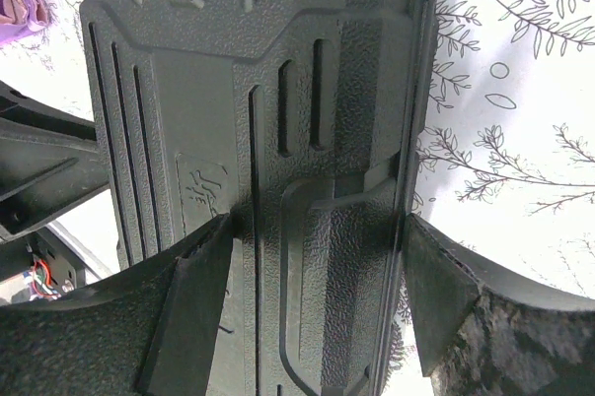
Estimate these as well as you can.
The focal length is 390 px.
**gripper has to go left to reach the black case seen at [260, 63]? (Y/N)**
Y

